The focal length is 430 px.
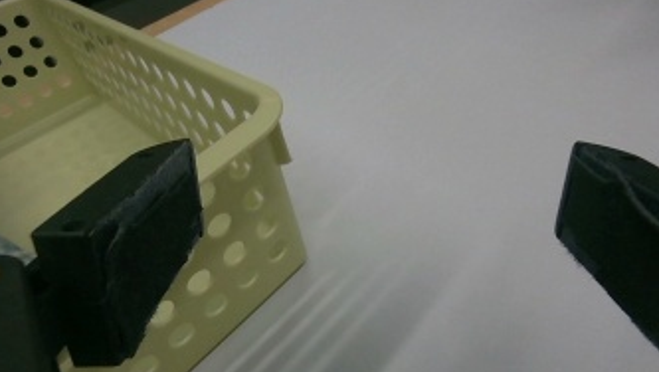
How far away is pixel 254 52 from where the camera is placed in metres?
0.358

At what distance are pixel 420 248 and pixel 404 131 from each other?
0.271 feet

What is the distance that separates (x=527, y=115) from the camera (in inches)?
9.12

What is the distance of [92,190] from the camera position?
2.98 inches

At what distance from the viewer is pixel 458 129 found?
0.236 meters

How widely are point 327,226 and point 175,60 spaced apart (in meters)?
0.099

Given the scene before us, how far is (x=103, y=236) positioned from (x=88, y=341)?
1.8cm

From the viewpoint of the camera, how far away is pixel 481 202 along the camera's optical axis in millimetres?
196

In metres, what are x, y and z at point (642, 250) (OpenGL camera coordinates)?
(0.052, -0.011, -0.068)

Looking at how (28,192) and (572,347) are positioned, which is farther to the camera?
(28,192)

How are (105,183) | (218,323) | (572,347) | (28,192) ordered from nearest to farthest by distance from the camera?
(105,183), (572,347), (218,323), (28,192)

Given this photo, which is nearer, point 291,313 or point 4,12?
point 291,313

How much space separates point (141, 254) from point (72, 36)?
288mm

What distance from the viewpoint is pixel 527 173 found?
0.665 ft

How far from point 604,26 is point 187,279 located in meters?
0.304

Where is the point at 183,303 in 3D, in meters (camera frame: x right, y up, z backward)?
(-0.050, -0.040, -0.149)

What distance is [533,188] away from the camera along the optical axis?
0.195m

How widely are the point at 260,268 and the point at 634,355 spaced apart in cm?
13.5

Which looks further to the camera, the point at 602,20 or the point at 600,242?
the point at 602,20

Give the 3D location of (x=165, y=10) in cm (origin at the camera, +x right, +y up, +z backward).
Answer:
(-66.7, 71.4, -176.3)

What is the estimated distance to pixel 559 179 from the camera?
196mm

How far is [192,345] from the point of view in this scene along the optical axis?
0.163 meters

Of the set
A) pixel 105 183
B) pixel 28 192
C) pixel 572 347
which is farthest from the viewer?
pixel 28 192
